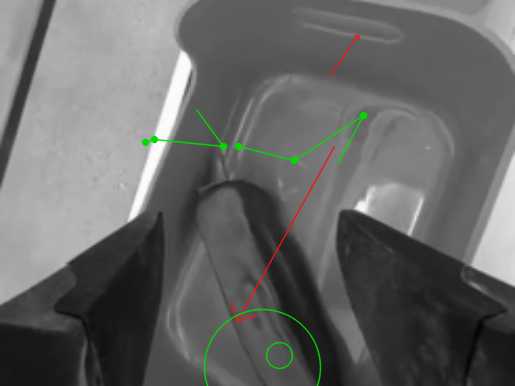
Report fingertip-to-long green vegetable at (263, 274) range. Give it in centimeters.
About 11 cm

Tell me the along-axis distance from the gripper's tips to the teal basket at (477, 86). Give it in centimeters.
About 7 cm

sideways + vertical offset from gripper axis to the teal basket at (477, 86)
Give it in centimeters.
9 cm to the right; 2 cm up

